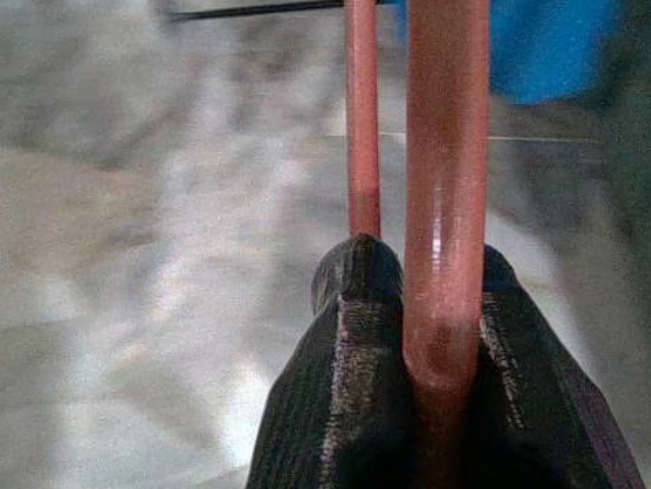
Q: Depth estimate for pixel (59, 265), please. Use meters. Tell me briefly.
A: The distance between the lens and pixel (59, 265) is 0.930 metres.
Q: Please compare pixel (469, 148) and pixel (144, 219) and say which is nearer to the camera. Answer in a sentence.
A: In this photo, of pixel (469, 148) and pixel (144, 219), the one closer to the camera is pixel (469, 148).
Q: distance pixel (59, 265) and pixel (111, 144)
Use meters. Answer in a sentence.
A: Measured point to point, pixel (59, 265) and pixel (111, 144) are 0.244 metres apart.
